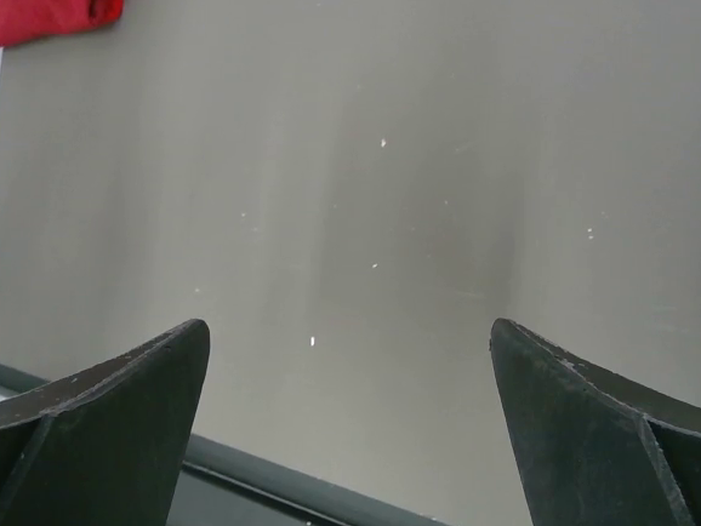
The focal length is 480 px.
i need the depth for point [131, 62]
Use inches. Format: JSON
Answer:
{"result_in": 21.6}
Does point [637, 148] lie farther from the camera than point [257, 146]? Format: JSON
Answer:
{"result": false}
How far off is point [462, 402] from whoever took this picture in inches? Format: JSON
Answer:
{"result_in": 14.7}
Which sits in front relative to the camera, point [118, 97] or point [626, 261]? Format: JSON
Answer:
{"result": "point [626, 261]"}
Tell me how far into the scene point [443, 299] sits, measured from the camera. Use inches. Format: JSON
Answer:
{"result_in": 15.1}
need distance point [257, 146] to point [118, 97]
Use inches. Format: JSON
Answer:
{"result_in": 8.4}
